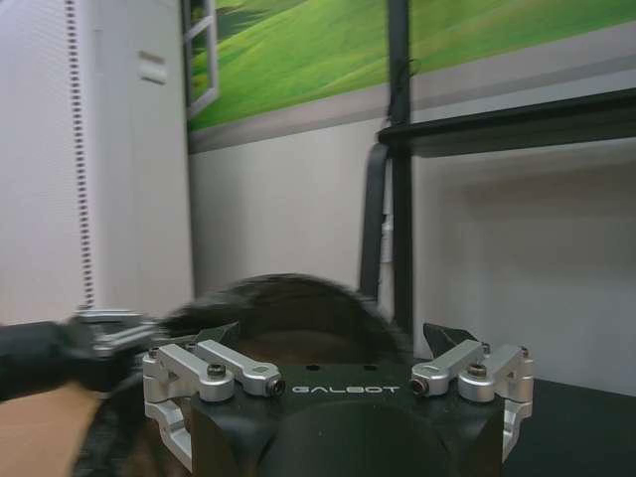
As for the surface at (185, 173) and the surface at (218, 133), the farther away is the surface at (218, 133).
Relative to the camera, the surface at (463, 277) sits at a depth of 91cm.
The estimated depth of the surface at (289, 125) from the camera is 118cm.
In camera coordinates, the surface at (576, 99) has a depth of 52cm.
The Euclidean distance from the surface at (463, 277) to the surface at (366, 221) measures 33cm.
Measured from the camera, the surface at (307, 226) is 117cm away.
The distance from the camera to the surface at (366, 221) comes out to 74cm.
